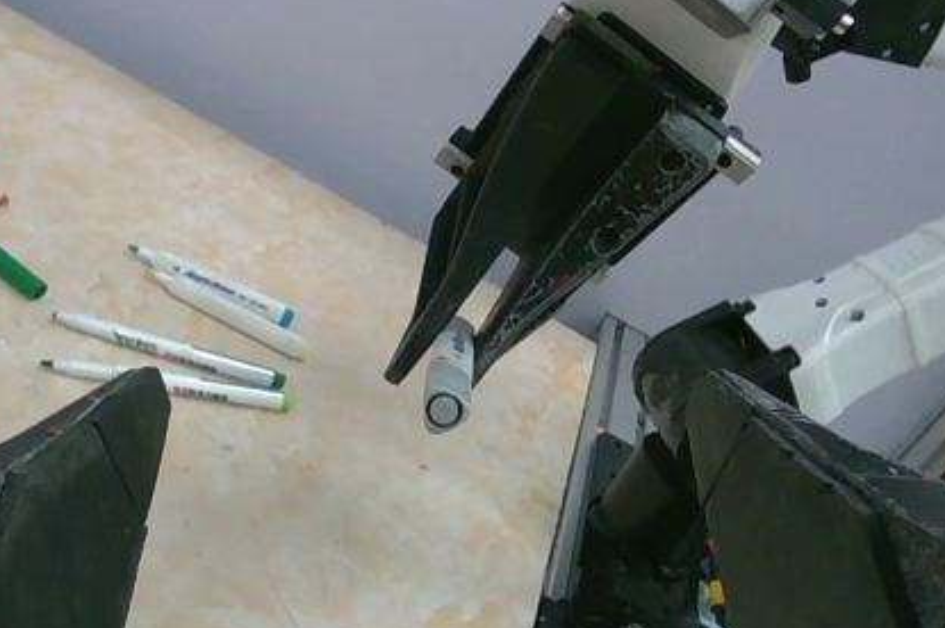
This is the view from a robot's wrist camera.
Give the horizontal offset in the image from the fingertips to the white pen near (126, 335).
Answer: Left by 6.5 inches
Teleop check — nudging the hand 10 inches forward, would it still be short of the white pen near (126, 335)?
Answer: No
